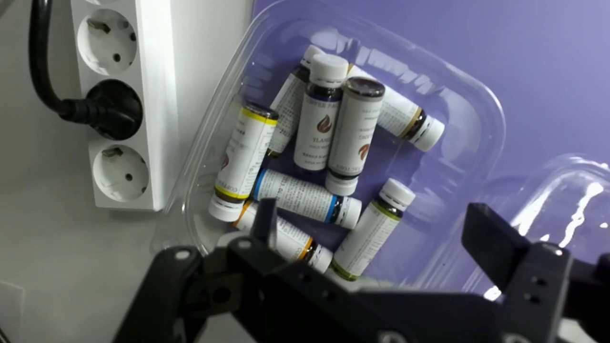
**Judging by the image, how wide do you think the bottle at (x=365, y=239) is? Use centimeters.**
2.2 cm

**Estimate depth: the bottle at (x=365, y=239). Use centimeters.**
24.4 cm

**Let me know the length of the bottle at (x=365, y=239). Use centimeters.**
7.9 cm

